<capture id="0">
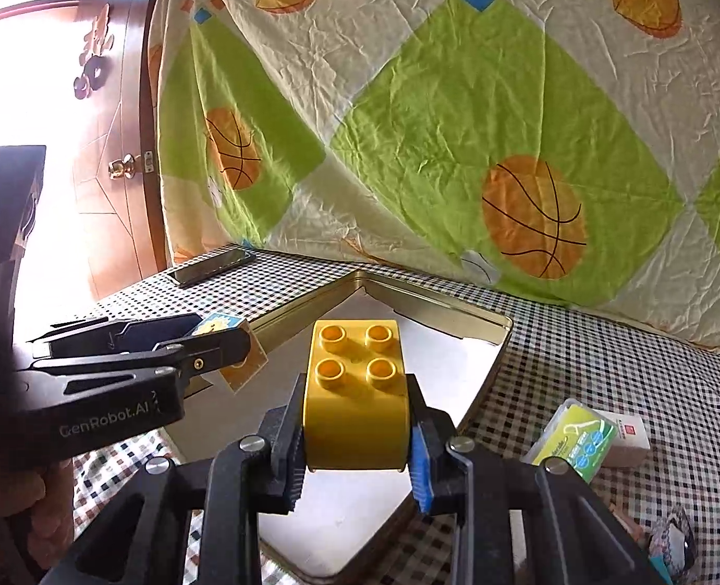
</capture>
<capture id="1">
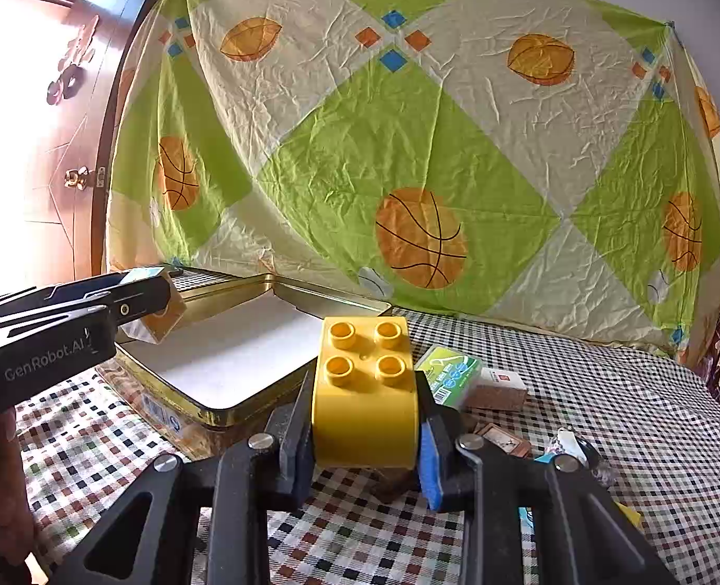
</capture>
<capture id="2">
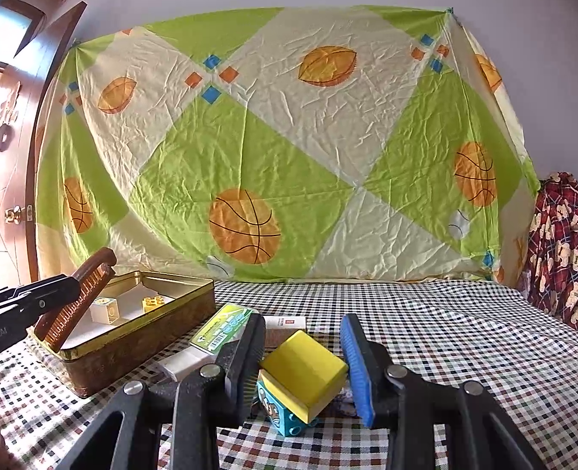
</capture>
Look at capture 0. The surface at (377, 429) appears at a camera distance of 9 centimetres.
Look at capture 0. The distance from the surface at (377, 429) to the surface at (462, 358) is 25 centimetres.
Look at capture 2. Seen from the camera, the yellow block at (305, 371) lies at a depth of 9 centimetres.
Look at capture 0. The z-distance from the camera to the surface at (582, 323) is 38 centimetres.
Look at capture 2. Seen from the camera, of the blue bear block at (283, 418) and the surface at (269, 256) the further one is the surface at (269, 256).
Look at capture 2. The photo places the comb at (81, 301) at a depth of 15 centimetres.
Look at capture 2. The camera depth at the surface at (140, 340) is 24 centimetres.
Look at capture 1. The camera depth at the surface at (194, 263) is 60 centimetres.
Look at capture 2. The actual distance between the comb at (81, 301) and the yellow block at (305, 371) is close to 18 centimetres.
